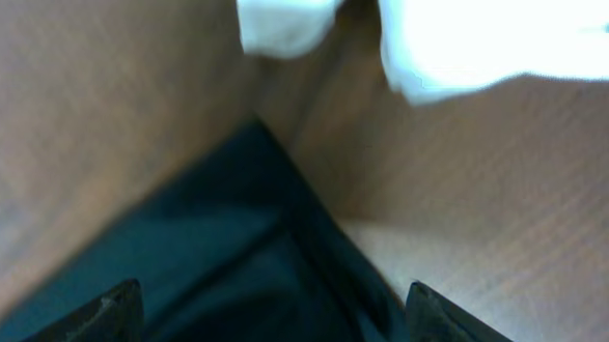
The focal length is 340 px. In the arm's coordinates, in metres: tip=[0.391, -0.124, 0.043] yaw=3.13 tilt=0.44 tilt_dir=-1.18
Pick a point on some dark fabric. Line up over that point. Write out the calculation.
Dark fabric: pixel (269, 301)
Where the gripper would land: (296, 262)
Gap right in the picture ~ -0.013 m
Gap up in the picture ~ -0.018 m
Picture right, in the arm's axes = (cos(yaw), sin(yaw)) = (cos(3.13), sin(3.13)) = (-1.000, 0.012)
Picture up, in the arm's axes = (-sin(yaw), cos(yaw)) = (-0.012, -1.000)
Move = gap right * picture right + gap up * picture up = -0.013 * (-1.000, 0.012) + (-0.018) * (-0.012, -1.000) = (0.013, 0.018) m
New position = tip + move = (0.391, -0.124) + (0.013, 0.018) = (0.404, -0.106) m
Length of the move = sqrt(0.013**2 + 0.018**2) = 0.022 m
Lined up to begin with (within 0.02 m)? 0.022 >= 0.02, so no
